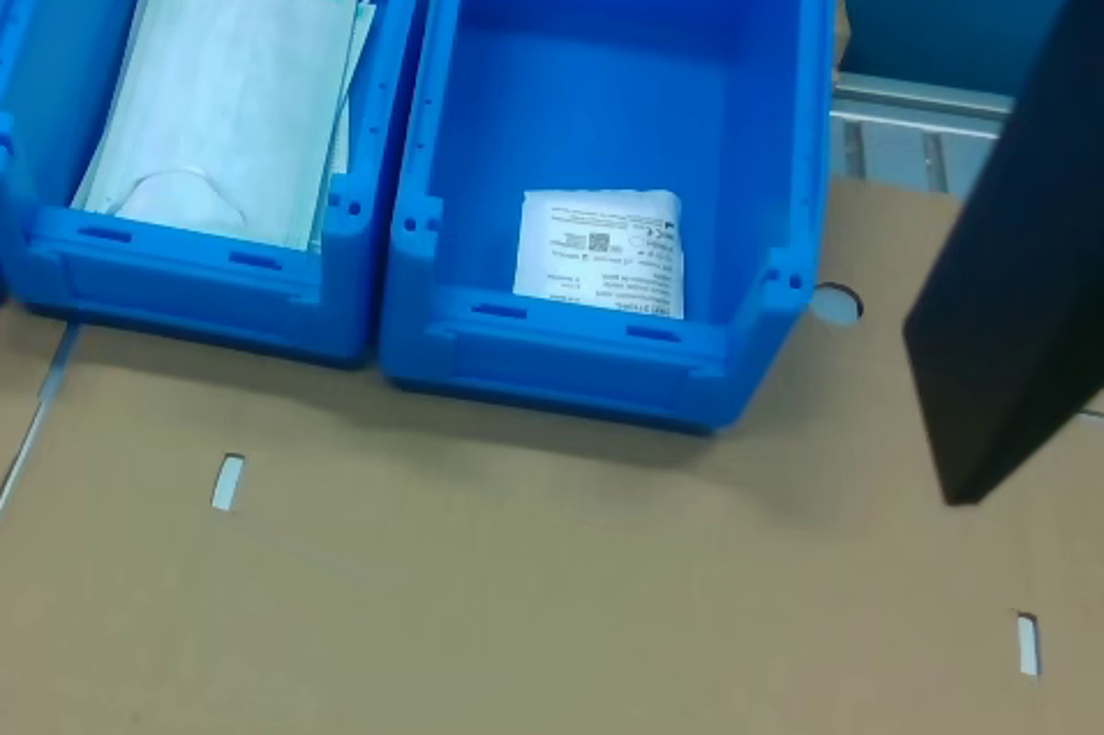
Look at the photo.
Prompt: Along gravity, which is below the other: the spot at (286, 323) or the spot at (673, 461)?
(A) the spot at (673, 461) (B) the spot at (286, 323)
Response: (A)

